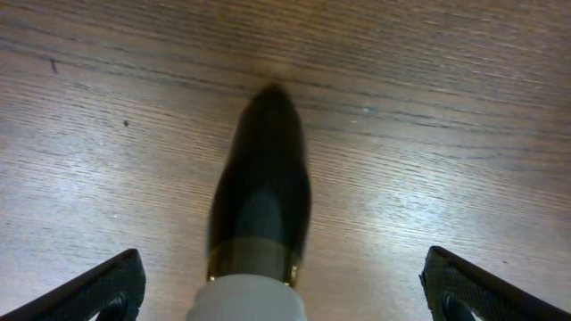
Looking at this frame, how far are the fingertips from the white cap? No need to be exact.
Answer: 33 millimetres
